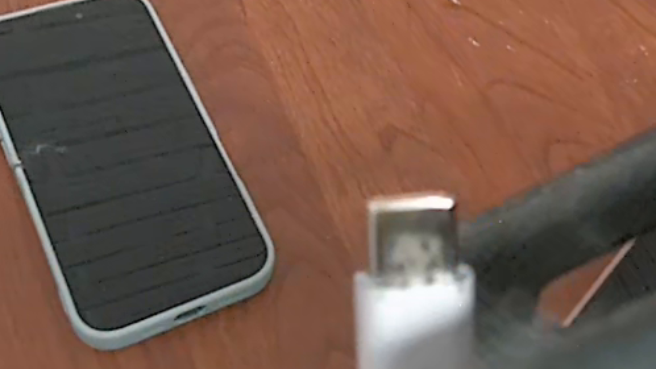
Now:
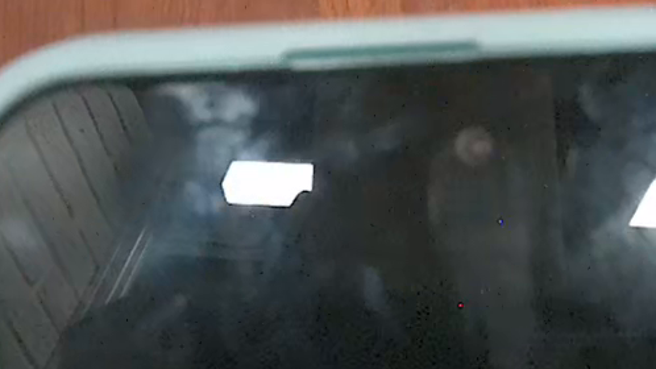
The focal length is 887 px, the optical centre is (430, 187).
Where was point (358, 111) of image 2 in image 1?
moved
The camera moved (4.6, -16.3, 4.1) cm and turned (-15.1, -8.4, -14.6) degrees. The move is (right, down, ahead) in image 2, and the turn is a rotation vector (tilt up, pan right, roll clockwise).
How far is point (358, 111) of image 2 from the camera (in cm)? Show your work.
In image 1: it moved, so can't triangulate
Depth by eye ≈ 7.3 cm
